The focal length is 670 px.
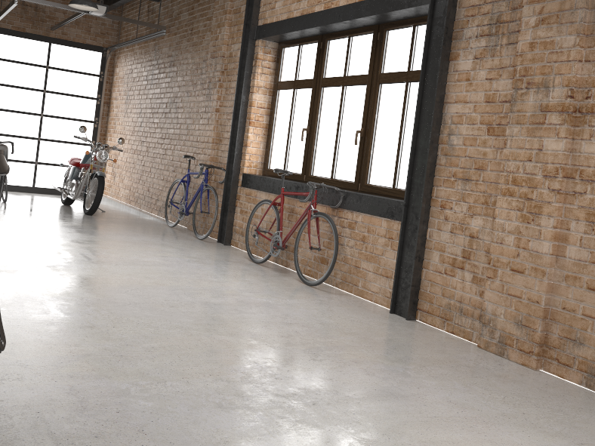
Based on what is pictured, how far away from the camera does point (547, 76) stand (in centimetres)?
443

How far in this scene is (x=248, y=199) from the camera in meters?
7.97

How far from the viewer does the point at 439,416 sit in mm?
3351

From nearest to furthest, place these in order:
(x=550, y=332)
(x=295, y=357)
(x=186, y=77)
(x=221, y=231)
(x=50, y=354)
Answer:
(x=50, y=354)
(x=295, y=357)
(x=550, y=332)
(x=221, y=231)
(x=186, y=77)

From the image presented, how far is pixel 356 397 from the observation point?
3.45 metres

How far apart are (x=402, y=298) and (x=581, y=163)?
185 cm

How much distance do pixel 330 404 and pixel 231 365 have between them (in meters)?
0.64

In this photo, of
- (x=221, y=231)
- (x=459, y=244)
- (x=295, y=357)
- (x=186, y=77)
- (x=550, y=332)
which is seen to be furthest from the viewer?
(x=186, y=77)

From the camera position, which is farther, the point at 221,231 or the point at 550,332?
the point at 221,231

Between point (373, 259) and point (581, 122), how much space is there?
87.7 inches

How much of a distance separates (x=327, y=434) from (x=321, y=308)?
249cm

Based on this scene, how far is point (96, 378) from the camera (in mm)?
3195

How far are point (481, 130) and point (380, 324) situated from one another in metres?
1.62

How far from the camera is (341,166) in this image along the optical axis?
6.87 metres

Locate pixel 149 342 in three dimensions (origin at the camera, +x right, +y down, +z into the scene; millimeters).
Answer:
(-853, 687, 3884)

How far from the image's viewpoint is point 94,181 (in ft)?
32.7

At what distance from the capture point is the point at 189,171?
29.9ft

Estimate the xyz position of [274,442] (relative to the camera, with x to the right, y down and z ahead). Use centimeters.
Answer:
(-10, 89, 277)

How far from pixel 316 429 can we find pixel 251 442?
0.35m

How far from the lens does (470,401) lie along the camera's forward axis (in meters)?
3.63

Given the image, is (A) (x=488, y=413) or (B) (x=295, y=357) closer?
(A) (x=488, y=413)

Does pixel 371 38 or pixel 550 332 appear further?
pixel 371 38

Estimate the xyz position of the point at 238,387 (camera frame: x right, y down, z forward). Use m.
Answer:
(-0.29, 0.81, 3.35)
